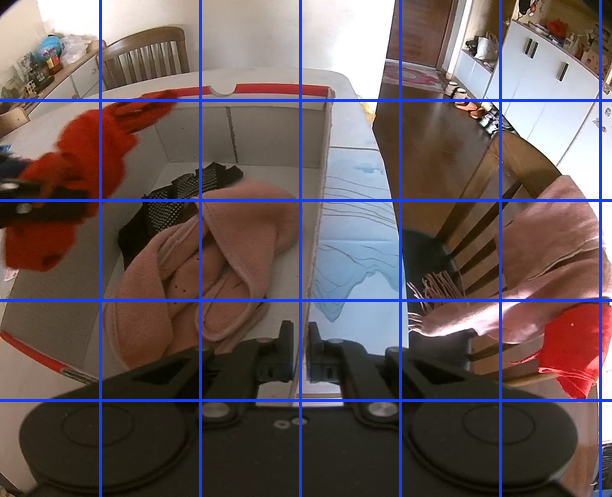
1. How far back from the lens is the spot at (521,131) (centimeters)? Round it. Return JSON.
{"result_cm": 143}
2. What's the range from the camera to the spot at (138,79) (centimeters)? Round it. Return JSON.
{"result_cm": 95}
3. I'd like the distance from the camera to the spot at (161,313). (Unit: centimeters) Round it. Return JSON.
{"result_cm": 19}
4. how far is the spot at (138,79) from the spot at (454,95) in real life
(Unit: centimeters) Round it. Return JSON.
{"result_cm": 233}
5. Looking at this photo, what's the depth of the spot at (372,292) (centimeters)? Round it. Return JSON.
{"result_cm": 25}
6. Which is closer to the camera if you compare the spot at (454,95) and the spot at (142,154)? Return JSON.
{"result": "spot at (142,154)"}
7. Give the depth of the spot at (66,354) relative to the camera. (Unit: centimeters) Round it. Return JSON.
{"result_cm": 17}
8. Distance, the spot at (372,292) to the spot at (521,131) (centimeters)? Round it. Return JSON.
{"result_cm": 214}
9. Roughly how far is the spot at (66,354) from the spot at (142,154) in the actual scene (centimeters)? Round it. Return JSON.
{"result_cm": 23}
